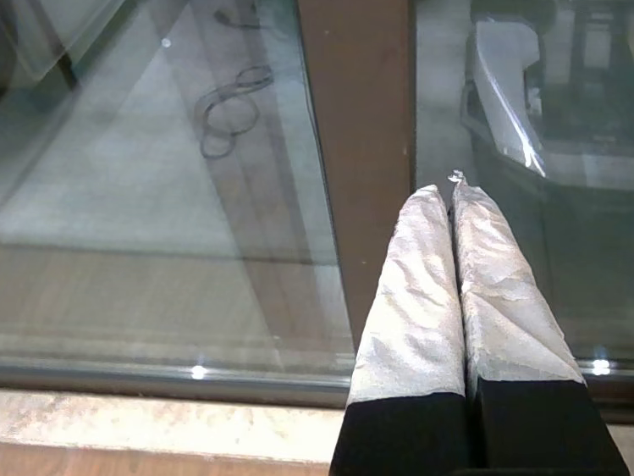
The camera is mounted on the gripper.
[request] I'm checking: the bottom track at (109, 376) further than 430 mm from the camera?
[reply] Yes
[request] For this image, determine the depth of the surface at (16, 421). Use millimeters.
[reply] 918 mm
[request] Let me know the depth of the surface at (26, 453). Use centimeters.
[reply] 89.0 cm
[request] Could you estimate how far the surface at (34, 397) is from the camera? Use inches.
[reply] 36.7 in
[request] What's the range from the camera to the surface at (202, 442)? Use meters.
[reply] 0.859 m
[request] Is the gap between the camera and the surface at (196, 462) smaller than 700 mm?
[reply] No
